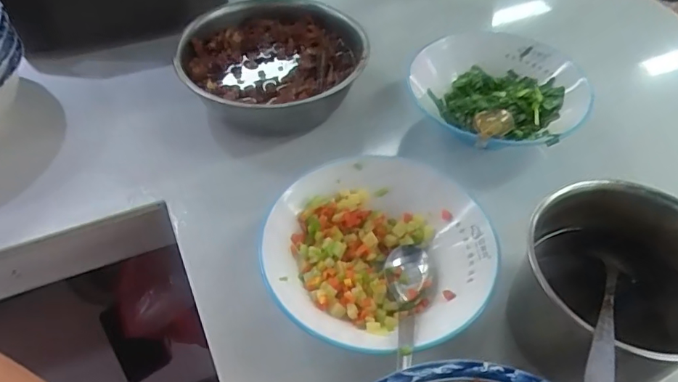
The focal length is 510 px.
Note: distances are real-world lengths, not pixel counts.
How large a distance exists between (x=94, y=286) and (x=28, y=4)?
0.498m

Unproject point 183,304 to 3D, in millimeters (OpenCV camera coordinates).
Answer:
(-213, 156, 699)

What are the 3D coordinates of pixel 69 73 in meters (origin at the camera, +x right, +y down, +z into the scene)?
(-0.358, -0.155, 0.687)

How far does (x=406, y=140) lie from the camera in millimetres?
614

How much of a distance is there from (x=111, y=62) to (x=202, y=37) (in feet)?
0.512

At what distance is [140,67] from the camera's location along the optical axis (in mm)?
687

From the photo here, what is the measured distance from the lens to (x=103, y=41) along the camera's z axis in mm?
714

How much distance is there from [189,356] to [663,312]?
77.5 centimetres

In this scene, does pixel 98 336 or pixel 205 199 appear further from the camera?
pixel 98 336

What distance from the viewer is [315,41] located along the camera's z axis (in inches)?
25.36

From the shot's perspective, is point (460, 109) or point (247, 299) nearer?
point (247, 299)

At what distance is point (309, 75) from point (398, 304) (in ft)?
0.950

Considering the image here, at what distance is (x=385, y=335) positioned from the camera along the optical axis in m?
0.394

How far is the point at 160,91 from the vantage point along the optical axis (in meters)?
0.647

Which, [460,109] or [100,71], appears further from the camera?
[100,71]

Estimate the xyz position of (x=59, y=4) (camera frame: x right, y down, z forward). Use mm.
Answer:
(-361, -240, 672)

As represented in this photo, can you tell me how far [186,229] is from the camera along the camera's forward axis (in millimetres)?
531

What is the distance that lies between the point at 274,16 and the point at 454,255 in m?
0.384

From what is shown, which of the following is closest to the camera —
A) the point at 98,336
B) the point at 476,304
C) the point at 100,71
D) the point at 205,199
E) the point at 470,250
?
the point at 476,304

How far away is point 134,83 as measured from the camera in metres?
0.660

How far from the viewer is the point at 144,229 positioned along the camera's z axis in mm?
569

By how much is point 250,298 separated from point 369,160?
169 millimetres

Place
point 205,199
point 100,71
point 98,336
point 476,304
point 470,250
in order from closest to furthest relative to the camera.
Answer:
1. point 476,304
2. point 470,250
3. point 205,199
4. point 100,71
5. point 98,336
